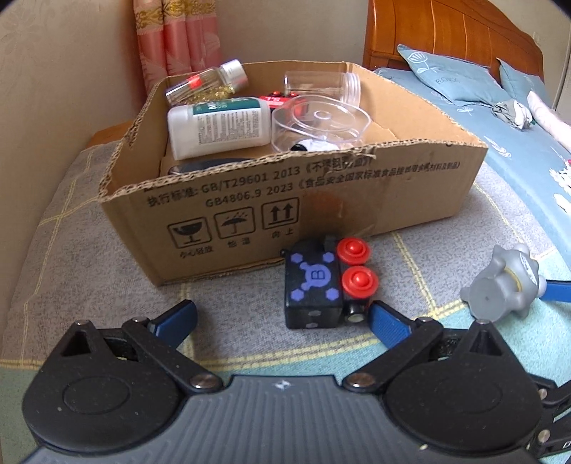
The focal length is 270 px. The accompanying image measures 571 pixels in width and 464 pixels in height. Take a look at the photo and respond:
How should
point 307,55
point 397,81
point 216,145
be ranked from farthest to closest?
point 307,55
point 397,81
point 216,145

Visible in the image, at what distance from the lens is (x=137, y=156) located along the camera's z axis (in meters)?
0.155

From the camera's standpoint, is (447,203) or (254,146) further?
(254,146)

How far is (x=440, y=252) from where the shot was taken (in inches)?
7.09

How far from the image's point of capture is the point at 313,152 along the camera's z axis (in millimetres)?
119

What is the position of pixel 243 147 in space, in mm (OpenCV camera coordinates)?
(-33, -77, 214)

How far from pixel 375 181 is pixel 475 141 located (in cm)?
10.7

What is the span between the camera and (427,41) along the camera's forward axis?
2.998ft

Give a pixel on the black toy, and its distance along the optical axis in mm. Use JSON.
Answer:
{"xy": [323, 282], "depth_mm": 133}

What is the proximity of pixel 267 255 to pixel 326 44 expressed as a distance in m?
1.359

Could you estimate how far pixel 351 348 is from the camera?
0.137 metres

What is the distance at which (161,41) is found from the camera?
436 millimetres

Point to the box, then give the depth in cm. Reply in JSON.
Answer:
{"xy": [303, 211], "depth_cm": 14.2}

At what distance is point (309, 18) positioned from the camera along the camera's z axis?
943mm

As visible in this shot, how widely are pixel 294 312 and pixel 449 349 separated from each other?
0.244ft

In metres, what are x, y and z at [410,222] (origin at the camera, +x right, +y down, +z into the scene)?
(0.097, -0.013, 0.184)

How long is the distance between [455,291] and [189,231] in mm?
177

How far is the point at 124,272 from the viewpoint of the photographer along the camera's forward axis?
0.163 meters

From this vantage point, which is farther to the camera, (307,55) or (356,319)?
(307,55)
